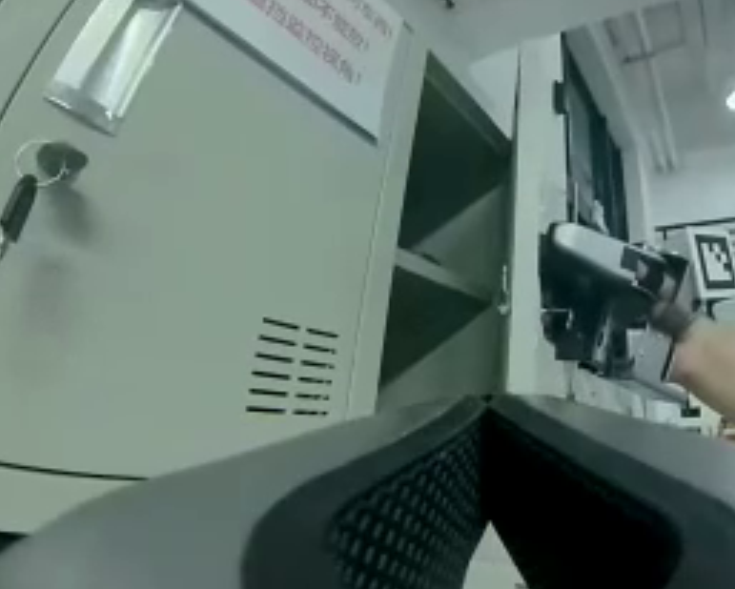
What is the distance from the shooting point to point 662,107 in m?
4.481

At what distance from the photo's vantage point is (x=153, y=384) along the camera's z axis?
239 millimetres

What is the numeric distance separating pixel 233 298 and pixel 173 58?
0.491 feet

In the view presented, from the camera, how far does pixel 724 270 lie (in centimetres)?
30.3

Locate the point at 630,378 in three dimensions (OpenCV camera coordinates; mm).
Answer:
(206, 78, 314)

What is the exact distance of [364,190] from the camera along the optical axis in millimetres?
359

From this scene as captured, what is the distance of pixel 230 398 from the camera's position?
10.73 inches

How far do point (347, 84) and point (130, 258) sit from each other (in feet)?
0.718

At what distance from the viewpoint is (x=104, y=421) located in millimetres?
219

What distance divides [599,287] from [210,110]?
1.049ft

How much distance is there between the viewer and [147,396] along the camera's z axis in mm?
236

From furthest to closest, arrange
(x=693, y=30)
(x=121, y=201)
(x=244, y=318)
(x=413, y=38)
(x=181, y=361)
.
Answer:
(x=693, y=30), (x=413, y=38), (x=244, y=318), (x=181, y=361), (x=121, y=201)

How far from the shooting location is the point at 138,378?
0.233 m

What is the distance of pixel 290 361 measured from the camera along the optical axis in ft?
1.004

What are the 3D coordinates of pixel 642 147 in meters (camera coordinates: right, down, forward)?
(3.924, -2.016, 5.145)

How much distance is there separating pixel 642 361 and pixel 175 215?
349 mm

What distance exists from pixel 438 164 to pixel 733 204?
676.5cm

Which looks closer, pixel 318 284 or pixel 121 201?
pixel 121 201

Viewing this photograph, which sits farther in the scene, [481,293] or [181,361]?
[481,293]

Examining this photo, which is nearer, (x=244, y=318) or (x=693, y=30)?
(x=244, y=318)

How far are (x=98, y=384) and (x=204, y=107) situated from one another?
0.546ft

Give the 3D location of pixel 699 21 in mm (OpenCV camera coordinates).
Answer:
(3440, -2788, 3071)

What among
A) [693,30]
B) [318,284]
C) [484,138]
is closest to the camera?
[318,284]
